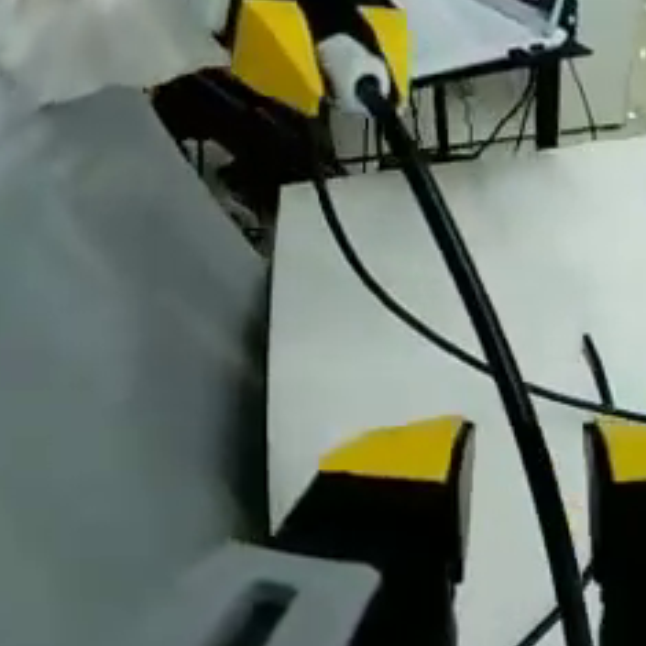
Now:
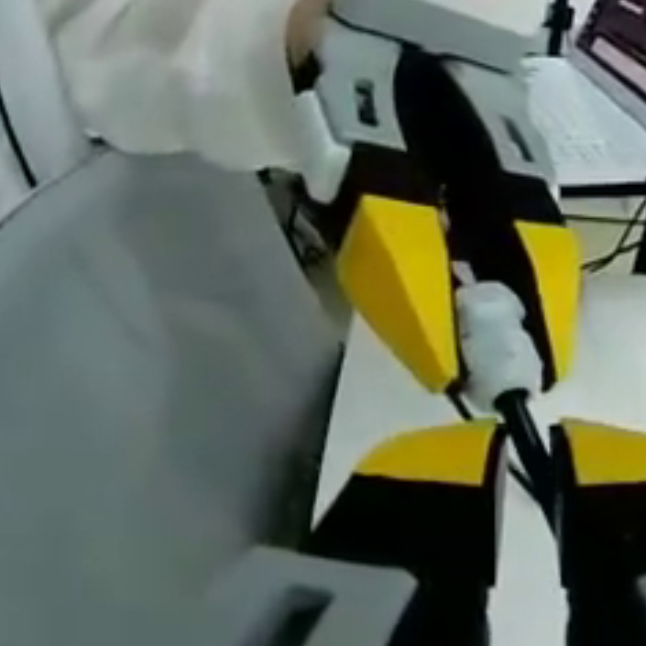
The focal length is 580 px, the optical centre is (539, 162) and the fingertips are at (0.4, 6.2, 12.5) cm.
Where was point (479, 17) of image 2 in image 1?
out of view
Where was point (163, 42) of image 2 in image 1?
out of view
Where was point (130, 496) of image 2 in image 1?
[101, 423]
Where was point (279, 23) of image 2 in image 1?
out of view
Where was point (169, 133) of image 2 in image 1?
[86, 69]
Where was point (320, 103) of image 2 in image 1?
out of view
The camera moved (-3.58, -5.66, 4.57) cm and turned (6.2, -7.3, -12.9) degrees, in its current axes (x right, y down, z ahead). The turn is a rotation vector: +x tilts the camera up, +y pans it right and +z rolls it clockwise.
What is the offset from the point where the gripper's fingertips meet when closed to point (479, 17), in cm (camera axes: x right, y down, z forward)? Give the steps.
Same point in image 1: out of view, so can't triangulate
Depth ~ 20.2 cm
Right of the camera ~ -2.1 cm
Down from the camera ~ -5.2 cm
From the fingertips = (right, down, depth) - fingertips = (-2.1, -5.2, 20.2) - (0.4, 6.2, 12.5) = (-2.5, -11.4, 7.7) cm
Would the fingertips close on that exact spot? no
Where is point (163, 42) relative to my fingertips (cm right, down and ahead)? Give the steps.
Same point in image 1: out of view, so can't triangulate
Depth ~ 24.3 cm
Right of the camera ~ -19.0 cm
Down from the camera ~ -6.1 cm
From the fingertips = (right, down, depth) - fingertips = (-19.0, -6.1, 24.3) - (0.4, 6.2, 12.5) = (-19.4, -12.3, 11.8) cm
Would the fingertips close on that exact spot? no
